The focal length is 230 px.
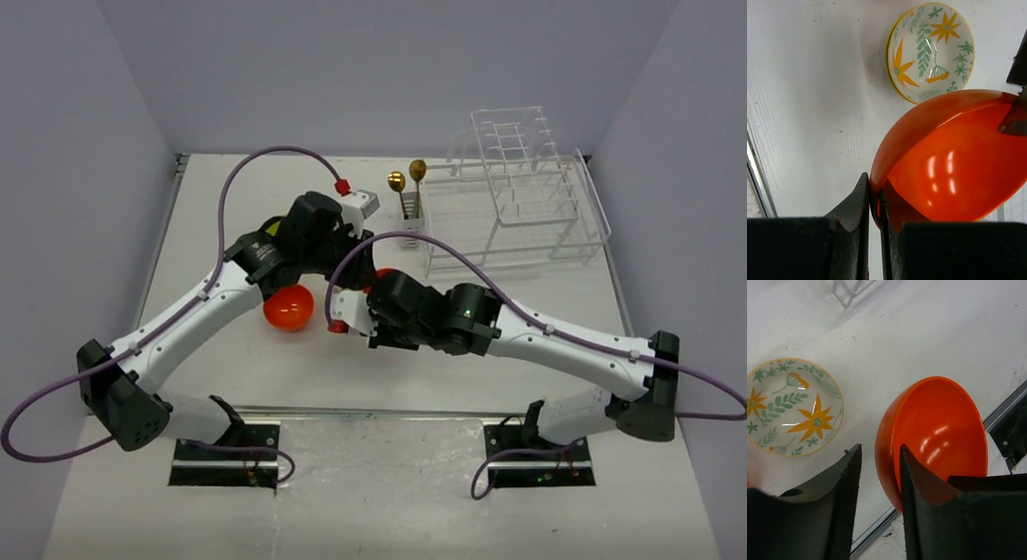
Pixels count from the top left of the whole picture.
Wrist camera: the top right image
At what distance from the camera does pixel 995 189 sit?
17.3 cm

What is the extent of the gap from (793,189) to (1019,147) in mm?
290

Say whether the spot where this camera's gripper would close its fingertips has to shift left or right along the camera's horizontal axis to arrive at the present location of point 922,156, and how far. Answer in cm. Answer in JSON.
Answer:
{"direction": "right", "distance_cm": 3.4}

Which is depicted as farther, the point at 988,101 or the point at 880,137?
the point at 880,137

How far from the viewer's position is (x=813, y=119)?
0.313 metres

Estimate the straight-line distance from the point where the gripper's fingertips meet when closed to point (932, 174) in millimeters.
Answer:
52

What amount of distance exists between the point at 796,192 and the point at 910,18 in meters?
0.279

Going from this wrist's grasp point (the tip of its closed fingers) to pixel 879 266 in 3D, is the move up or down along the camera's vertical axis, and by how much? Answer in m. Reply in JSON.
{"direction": "down", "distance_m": 0.221}

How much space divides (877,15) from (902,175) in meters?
0.242

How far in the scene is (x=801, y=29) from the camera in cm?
27.9

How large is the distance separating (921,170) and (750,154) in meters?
0.237

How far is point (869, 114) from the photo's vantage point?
1.122 ft

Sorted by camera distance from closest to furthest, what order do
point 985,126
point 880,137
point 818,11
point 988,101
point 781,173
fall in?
1. point 988,101
2. point 985,126
3. point 818,11
4. point 781,173
5. point 880,137

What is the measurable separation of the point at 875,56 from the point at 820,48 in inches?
3.00

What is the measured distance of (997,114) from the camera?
148 millimetres

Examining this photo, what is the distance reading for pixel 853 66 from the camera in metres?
0.315

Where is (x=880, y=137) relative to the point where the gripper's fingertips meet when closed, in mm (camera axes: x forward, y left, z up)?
(211, 2, 23)

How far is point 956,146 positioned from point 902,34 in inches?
7.24

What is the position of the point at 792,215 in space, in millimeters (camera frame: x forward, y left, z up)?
(336, 143, -114)

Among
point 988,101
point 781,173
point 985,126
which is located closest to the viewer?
point 988,101

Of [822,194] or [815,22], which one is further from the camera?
[822,194]

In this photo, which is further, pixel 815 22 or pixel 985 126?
pixel 815 22

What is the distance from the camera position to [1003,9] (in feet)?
1.262

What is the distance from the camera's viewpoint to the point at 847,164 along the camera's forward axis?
13.74 inches

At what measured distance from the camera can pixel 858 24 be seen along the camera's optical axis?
303 mm

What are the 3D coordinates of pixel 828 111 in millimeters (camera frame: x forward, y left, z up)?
(318, 82, 39)

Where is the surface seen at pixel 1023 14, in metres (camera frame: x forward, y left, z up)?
(0.403, -0.235, 0.215)
